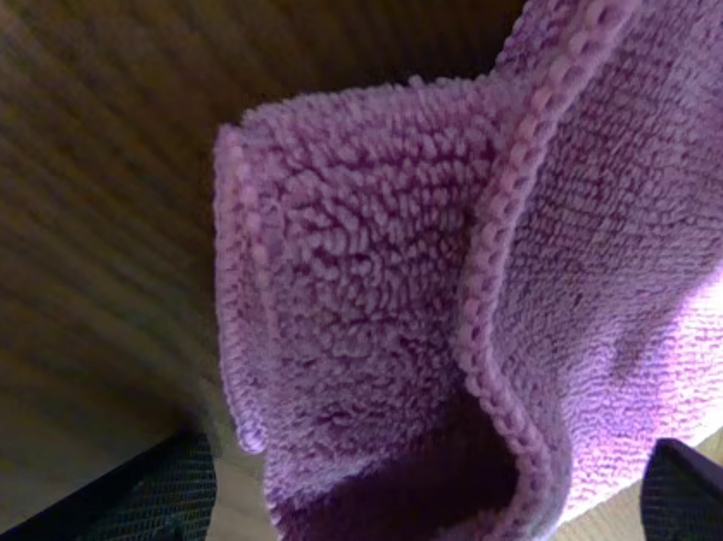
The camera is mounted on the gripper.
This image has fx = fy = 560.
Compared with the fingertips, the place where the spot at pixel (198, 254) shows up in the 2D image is higher.
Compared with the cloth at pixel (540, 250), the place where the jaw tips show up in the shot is lower.
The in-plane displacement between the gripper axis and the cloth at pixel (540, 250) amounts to 2 centimetres to the right and 4 centimetres up.
